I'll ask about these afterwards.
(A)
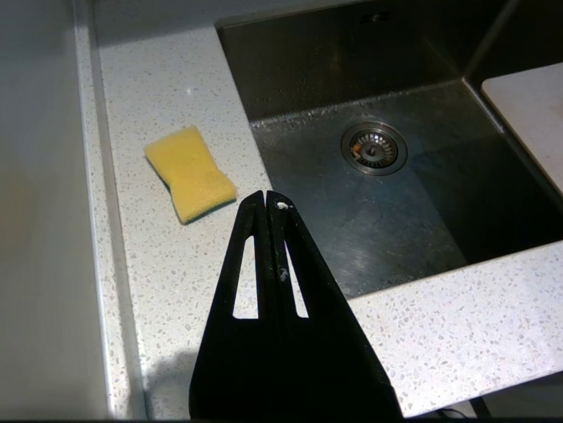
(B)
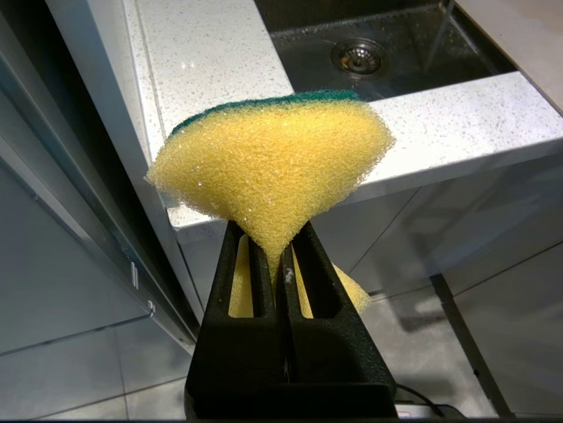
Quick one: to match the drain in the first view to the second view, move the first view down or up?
Up.
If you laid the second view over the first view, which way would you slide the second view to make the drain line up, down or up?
Down.
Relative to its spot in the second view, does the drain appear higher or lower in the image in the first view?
Lower.
